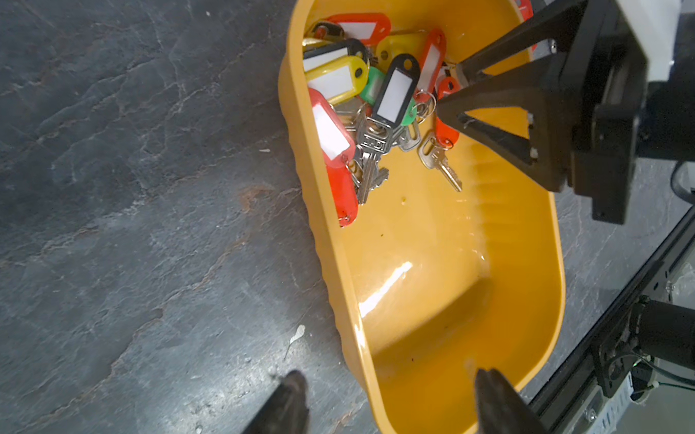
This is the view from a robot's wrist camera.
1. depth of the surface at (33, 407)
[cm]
17.3
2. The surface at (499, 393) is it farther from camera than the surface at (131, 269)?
no
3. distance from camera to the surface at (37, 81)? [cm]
16.3
